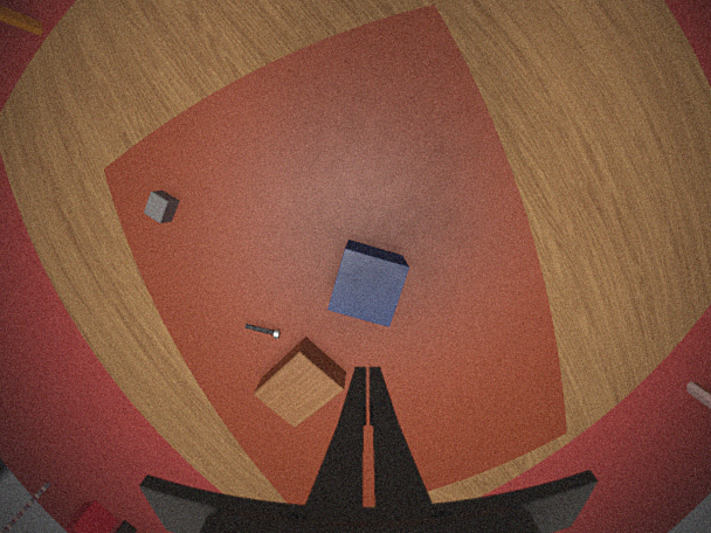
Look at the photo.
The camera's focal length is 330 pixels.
The bolt at (x=264, y=330) and the cube at (x=161, y=206): distance?
1: 30.3 centimetres
2: 8.9 centimetres
3: 16.4 centimetres

3

Camera distance of the bolt at (x=264, y=330)?
1: 104.4 centimetres
2: 186.7 centimetres
3: 58.4 centimetres
4: 32.7 centimetres

4

What distance is there between the surface at (x=641, y=250) and the block at (x=368, y=283)?
1: 34.8 centimetres
2: 49.6 centimetres

1

Can you measure the surface at (x=5, y=318) to the surface at (x=539, y=410)?
1: 114.2 centimetres
2: 54.0 centimetres
3: 241.6 centimetres
4: 25.5 centimetres

3

